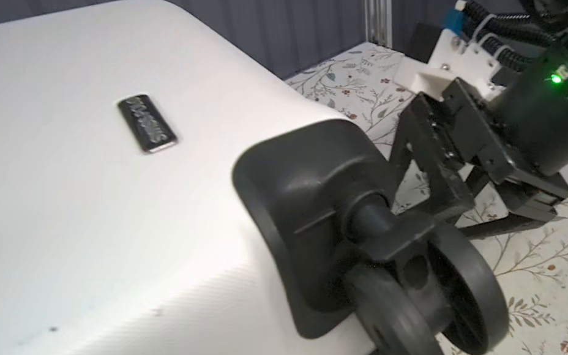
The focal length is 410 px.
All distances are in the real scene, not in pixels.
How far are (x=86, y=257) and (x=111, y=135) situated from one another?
0.073 m

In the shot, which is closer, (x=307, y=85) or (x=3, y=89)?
(x=3, y=89)

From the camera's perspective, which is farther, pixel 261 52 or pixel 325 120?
pixel 261 52

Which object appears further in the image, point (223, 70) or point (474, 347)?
point (223, 70)

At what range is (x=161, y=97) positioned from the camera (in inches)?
9.01

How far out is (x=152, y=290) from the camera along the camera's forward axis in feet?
0.434

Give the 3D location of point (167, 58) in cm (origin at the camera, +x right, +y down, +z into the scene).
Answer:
(-6.4, -6.4, 26.9)

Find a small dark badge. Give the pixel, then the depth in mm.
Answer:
(147, 131), 203 mm

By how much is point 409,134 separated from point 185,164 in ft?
0.410

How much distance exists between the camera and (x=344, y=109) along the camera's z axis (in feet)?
2.069

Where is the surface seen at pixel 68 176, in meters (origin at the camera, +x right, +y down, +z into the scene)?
(-0.082, 0.001, 0.187)

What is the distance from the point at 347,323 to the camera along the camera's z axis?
185 millimetres

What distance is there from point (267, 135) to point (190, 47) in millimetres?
118

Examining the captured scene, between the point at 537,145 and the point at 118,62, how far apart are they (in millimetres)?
246

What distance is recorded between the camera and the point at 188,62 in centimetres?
26.0

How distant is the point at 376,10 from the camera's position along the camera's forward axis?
837mm

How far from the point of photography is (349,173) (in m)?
0.172

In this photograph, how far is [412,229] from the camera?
148mm
